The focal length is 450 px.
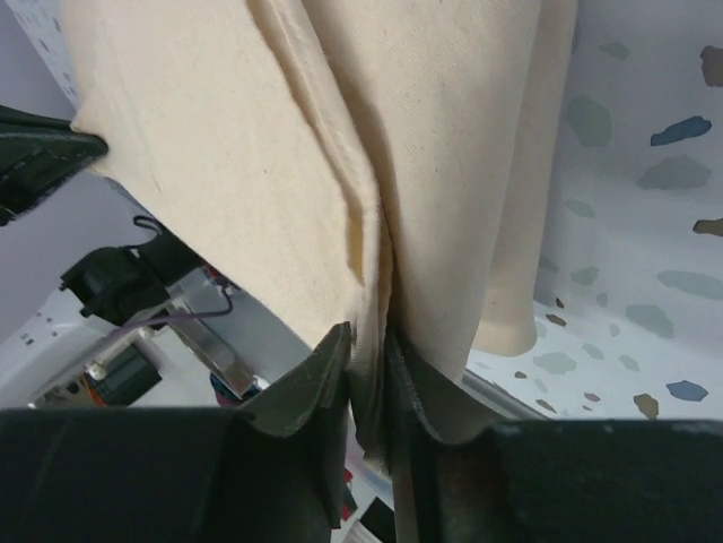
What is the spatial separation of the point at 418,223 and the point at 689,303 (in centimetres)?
12.1

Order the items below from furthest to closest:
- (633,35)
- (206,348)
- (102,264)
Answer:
(206,348) > (102,264) > (633,35)

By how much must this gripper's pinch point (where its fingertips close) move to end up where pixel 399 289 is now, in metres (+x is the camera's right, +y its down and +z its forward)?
(0.009, -0.015, -0.027)

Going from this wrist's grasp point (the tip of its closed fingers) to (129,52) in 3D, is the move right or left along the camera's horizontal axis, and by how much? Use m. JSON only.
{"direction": "left", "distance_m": 0.120}

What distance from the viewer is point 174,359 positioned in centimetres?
272.5

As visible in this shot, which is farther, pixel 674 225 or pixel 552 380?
pixel 552 380

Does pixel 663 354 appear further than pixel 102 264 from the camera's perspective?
No

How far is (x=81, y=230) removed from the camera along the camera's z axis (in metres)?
0.77

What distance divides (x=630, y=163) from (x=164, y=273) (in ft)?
1.76

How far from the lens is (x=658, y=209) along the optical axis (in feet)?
0.50

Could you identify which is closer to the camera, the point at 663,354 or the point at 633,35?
the point at 633,35

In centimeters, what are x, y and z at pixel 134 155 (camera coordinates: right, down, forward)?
(-13.8, -7.2, 25.7)

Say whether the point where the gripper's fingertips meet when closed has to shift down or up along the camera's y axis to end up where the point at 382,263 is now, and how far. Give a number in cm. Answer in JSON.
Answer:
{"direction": "up", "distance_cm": 2.2}

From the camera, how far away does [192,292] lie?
0.82m

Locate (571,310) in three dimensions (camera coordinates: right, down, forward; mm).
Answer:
(95, 15, 209)

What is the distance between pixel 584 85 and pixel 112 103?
0.25 m

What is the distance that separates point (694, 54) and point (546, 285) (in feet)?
0.37

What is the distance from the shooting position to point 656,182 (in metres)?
0.15

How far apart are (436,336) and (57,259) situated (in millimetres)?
837

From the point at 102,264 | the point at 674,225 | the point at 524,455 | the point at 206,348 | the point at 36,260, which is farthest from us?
the point at 206,348

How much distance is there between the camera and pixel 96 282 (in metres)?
0.51

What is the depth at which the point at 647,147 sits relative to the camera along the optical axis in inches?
5.56

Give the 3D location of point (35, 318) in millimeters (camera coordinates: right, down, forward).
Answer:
(-380, 45, 497)

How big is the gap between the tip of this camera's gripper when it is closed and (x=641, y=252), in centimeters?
10.8

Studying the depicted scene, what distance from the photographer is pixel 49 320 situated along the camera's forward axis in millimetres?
496

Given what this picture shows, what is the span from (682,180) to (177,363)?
9.696 ft

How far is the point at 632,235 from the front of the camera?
0.16 m
